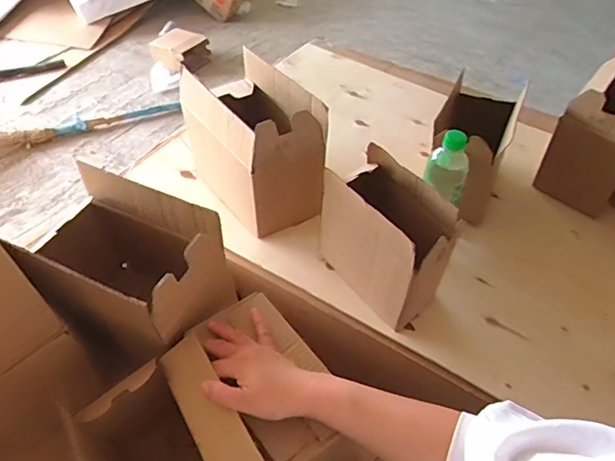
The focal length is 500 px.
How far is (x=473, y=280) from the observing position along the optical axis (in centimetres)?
82.2

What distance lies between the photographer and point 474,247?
874 millimetres

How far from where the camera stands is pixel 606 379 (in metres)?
0.701

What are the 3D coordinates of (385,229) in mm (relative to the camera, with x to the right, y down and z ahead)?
(104, -1, 661)

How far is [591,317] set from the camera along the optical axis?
76.7 centimetres

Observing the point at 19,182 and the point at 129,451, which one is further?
the point at 19,182

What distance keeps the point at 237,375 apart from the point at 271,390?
4.3cm

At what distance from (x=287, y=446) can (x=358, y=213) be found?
32.9 centimetres

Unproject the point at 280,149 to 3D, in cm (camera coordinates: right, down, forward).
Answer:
(-4.1, -12.7, 77.5)

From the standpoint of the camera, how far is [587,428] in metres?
0.396

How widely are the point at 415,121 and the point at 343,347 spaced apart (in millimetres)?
622

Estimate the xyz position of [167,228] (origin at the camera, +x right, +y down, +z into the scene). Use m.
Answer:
(-0.183, -0.003, 0.651)

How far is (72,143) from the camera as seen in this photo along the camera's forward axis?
8.009 feet

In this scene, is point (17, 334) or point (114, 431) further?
point (114, 431)

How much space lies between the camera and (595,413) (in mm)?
661

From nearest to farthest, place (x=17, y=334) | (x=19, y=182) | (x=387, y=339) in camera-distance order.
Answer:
(x=17, y=334)
(x=387, y=339)
(x=19, y=182)

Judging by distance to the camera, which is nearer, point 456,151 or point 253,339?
point 253,339

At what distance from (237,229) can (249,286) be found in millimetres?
112

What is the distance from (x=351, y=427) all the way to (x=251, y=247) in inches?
17.32

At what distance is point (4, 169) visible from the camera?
7.522ft

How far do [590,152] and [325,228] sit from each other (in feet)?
1.565

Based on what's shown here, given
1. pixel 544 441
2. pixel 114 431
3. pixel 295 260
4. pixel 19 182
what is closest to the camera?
pixel 544 441

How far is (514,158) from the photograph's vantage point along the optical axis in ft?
3.739
